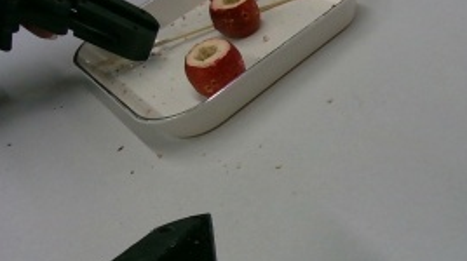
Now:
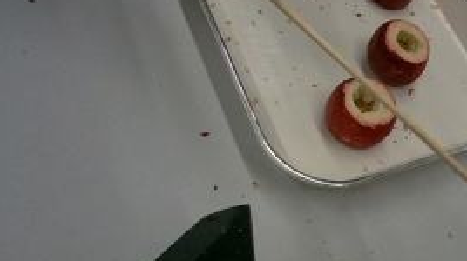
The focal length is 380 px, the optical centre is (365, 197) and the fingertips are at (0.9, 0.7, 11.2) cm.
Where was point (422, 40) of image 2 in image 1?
out of view
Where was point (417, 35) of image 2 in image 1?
out of view
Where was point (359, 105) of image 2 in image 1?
[201, 58]
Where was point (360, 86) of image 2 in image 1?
[201, 47]
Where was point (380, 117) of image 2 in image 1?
[218, 54]
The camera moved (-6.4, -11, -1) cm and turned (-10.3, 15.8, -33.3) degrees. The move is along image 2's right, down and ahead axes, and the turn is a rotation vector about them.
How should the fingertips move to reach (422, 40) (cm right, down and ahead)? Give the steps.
Match in image 1: out of view, so can't triangulate
Depth ≈ 18.8 cm
Right of the camera = (x − centre x) × depth / focal length = (422 − 365) × 18.8 / 380 = 2.8 cm
Down from the camera = (y − centre y) × depth / focal length = (40 − 197) × 18.8 / 380 = -7.8 cm
Offset = (right, down, depth) − fingertips = (2.8, -7.8, 18.8) − (0.9, 0.7, 11.2) = (1.9, -8.5, 7.6) cm
Would closing now pinch that exact spot? no
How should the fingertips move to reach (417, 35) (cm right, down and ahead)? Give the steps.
Match in image 1: out of view, so can't triangulate
Depth ≈ 18.8 cm
Right of the camera = (x − centre x) × depth / focal length = (417 − 365) × 18.8 / 380 = 2.6 cm
Down from the camera = (y − centre y) × depth / focal length = (35 − 197) × 18.8 / 380 = -8.0 cm
Offset = (right, down, depth) − fingertips = (2.6, -8.0, 18.8) − (0.9, 0.7, 11.2) = (1.7, -8.7, 7.6) cm
Would closing now pinch that exact spot? no
